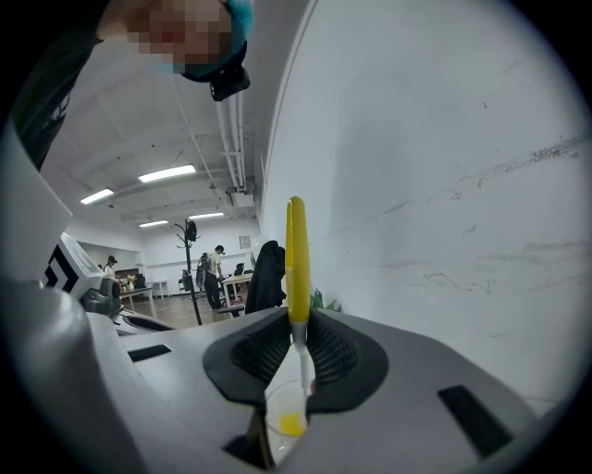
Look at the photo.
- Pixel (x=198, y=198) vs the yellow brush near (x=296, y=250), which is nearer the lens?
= yellow brush near (x=296, y=250)
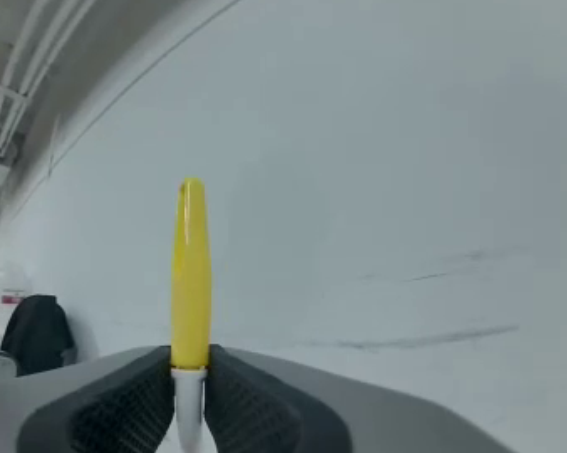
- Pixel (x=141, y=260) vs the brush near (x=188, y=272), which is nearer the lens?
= brush near (x=188, y=272)
